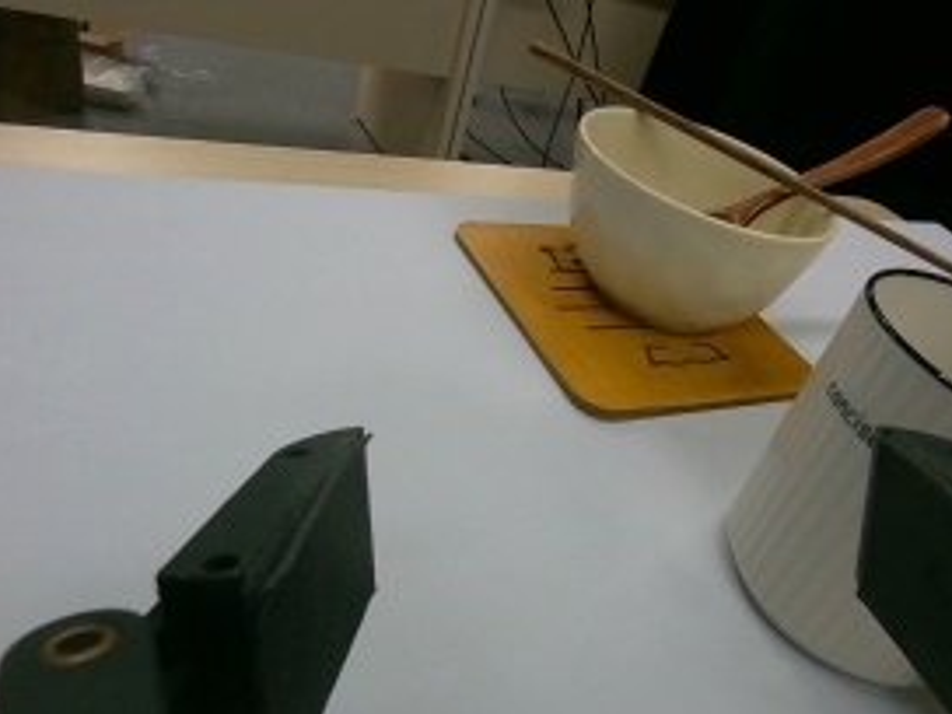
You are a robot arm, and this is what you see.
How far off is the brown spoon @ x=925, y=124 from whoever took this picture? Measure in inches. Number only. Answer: 14.0
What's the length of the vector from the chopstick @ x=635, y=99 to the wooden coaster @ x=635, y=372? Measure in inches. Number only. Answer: 5.2
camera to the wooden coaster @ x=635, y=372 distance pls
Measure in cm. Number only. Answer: 30.8
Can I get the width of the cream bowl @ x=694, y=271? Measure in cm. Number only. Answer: 9.7
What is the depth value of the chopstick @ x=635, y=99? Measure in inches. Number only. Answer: 13.5
